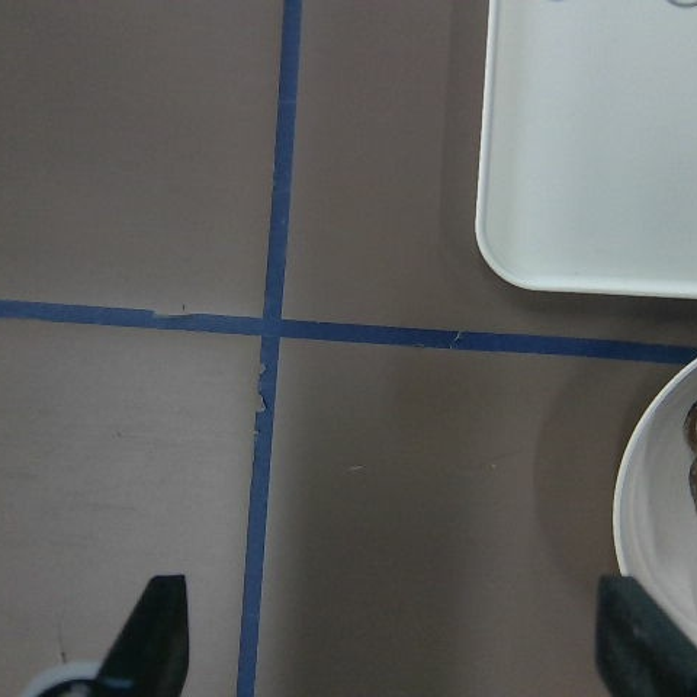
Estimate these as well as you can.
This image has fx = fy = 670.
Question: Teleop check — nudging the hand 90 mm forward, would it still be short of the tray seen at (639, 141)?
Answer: yes

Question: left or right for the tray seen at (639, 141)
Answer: Right, judging by the image.

